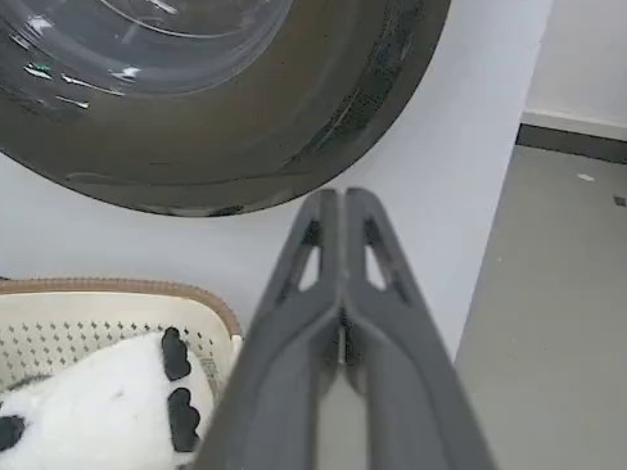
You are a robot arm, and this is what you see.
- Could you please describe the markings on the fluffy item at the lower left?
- It is white with black patches.
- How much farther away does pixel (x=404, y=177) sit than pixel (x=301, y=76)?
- Approx. 6.6 cm.
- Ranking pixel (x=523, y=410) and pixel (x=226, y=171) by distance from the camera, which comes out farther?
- Pixel (x=523, y=410).
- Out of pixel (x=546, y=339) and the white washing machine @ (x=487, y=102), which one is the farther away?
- Pixel (x=546, y=339).
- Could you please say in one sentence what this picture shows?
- A grey gripper points towards a white front-loading machine with a large round dark-rimmed door, next to a cream basket holding a fluffy item, with a grey floor to the right.
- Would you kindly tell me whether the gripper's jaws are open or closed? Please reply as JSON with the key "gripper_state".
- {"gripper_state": "closed"}
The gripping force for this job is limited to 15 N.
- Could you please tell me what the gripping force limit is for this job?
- The gripping force limit is 15 N.
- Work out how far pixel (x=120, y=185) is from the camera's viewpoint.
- Approx. 53.0 cm.
